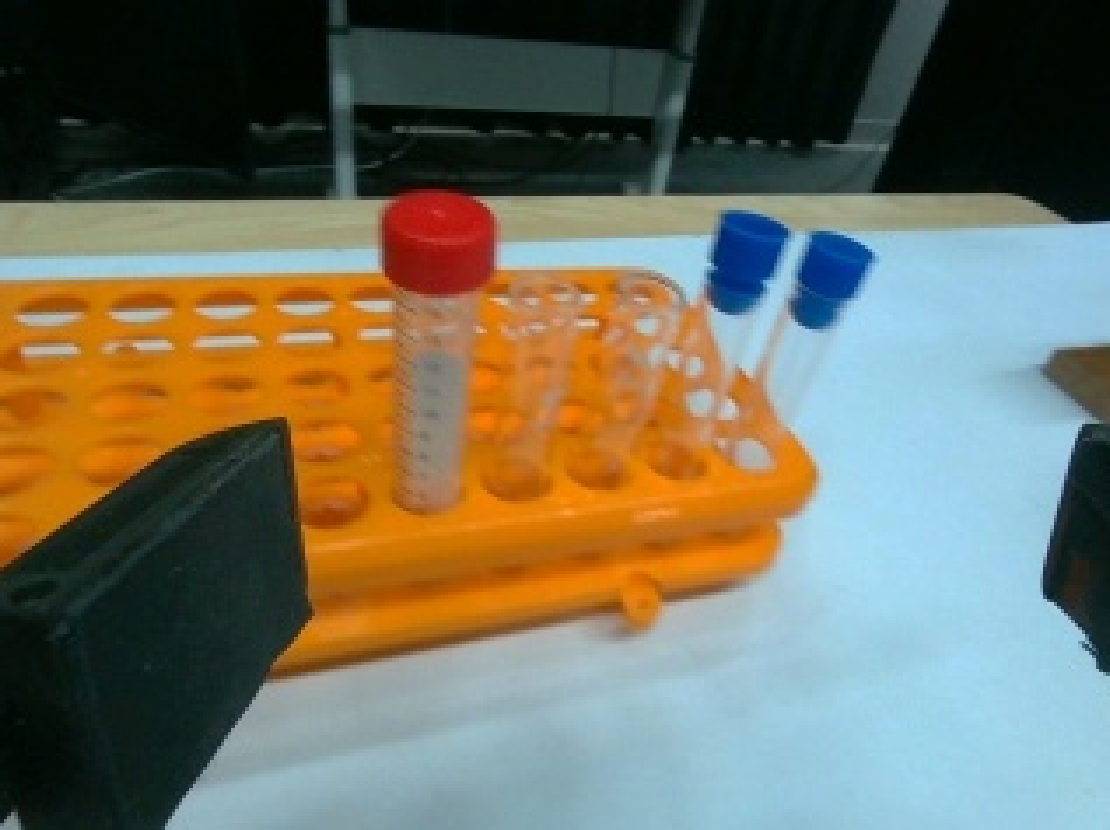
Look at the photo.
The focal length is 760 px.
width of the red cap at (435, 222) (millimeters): 20
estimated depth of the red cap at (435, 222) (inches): 5.3
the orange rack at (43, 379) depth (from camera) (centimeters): 19.3
